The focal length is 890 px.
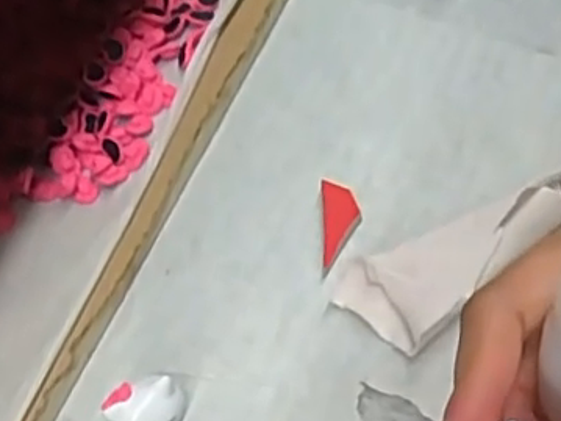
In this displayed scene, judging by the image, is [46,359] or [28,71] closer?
[46,359]

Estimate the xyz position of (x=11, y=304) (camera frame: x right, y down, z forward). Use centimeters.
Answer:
(-9.8, 3.4, 32.9)

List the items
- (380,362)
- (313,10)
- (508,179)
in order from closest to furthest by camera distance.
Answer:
(380,362), (508,179), (313,10)

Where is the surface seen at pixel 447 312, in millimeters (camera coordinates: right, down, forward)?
(59, 36, 307)

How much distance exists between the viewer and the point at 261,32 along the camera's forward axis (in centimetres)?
39.1

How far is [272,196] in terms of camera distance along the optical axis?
0.353 metres

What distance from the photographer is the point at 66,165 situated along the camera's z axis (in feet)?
1.150

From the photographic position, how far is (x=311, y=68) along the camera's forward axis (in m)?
0.390

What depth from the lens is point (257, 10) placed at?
1.281ft

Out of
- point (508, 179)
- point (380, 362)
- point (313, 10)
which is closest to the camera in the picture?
point (380, 362)

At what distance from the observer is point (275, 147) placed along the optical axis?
368 millimetres

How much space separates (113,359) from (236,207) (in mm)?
76

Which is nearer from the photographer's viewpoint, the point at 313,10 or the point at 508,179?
the point at 508,179

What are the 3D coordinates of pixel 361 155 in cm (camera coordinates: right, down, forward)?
(3.3, -2.2, 36.2)

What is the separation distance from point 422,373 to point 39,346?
0.445 feet

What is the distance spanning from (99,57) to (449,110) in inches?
5.81

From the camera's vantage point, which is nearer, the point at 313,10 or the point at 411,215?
the point at 411,215

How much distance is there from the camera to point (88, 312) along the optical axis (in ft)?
1.049

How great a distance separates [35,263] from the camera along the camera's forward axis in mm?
336

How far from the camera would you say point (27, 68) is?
14.66 inches

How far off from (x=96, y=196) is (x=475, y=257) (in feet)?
0.482

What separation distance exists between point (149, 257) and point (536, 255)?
17.5 cm

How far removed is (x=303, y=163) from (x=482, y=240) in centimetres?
8.2
